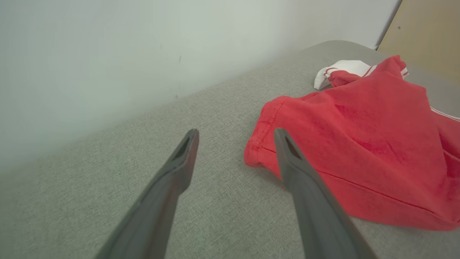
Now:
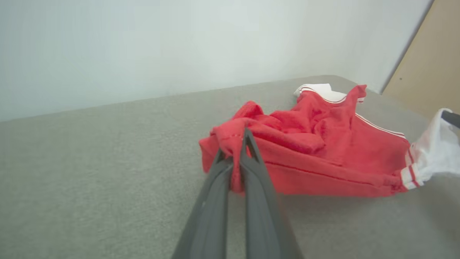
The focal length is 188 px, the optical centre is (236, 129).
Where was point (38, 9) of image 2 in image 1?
out of view
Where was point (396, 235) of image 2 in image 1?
out of view
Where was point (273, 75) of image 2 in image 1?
[261, 57]
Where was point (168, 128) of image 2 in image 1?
hidden
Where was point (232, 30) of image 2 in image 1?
[202, 7]
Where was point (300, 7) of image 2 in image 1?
out of view
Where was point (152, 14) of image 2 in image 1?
[74, 5]
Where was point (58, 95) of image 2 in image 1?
out of view
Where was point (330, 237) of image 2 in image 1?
out of view
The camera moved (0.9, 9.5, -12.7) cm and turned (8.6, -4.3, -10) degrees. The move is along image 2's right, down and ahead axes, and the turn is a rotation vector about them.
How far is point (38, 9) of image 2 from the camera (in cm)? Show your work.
Match in image 1: out of view, so can't triangulate
Depth ≈ 34.5 cm
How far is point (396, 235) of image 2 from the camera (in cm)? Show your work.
Match in image 1: out of view, so can't triangulate
Depth ≈ 21.1 cm
